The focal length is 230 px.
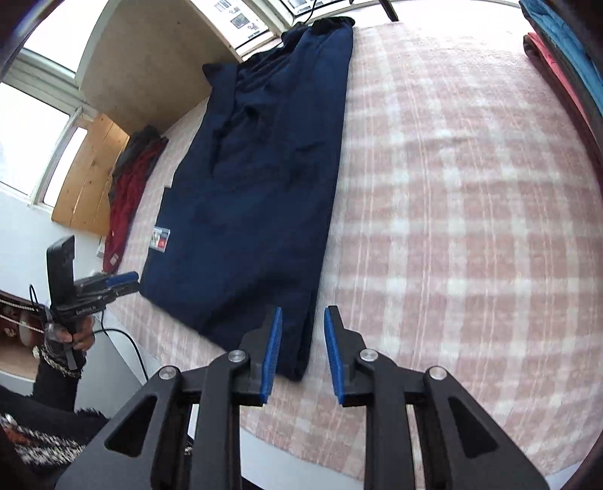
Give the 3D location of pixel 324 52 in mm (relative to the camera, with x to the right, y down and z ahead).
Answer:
(29, -247, 208)

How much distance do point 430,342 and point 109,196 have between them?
0.765 m

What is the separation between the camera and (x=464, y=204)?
0.117m

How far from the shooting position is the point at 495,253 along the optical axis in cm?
10.1

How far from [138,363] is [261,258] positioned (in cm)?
31.4

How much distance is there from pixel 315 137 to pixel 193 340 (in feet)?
0.757

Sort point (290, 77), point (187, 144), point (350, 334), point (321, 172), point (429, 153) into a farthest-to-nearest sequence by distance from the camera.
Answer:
point (187, 144) > point (290, 77) > point (321, 172) > point (429, 153) > point (350, 334)

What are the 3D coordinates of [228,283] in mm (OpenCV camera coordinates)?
(-61, 28, 190)

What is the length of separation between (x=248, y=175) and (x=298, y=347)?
16.1cm

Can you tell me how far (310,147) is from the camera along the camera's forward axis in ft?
0.599

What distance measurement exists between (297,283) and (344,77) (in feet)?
0.694

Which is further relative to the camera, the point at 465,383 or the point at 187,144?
the point at 187,144

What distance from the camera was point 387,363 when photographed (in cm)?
6.5

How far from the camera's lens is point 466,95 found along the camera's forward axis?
124mm

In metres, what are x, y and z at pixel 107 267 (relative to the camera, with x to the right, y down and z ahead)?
(-0.489, 0.041, 0.433)

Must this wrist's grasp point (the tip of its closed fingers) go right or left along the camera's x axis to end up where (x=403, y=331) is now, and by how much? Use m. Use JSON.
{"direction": "right", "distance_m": 0.059}

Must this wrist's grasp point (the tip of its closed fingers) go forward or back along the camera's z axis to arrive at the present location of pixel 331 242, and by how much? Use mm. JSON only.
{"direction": "forward", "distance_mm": 31}

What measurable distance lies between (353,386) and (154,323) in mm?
307

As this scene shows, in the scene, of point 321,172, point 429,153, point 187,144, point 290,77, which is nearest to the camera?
point 429,153

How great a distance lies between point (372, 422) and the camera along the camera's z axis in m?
0.045

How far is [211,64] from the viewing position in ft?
1.007

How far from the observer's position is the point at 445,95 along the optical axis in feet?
0.444

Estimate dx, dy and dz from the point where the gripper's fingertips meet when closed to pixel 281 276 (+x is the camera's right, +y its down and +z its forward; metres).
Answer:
(-0.015, -0.018, 0.036)

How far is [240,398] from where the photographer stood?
5.9 centimetres

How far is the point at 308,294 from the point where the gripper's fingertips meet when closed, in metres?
0.025

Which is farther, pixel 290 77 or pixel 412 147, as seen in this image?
pixel 290 77

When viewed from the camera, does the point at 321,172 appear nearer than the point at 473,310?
No
